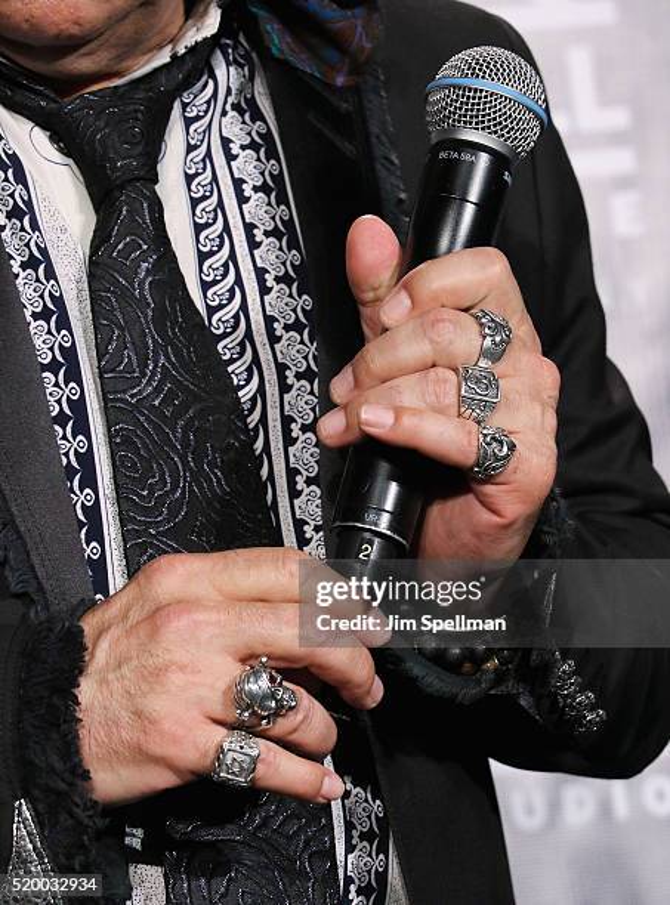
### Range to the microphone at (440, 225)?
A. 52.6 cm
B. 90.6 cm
B

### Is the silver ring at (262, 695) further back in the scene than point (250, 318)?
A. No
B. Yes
A

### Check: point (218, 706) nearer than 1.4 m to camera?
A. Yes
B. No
A

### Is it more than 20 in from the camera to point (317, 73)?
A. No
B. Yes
B

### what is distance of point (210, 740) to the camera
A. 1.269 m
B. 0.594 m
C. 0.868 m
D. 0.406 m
C

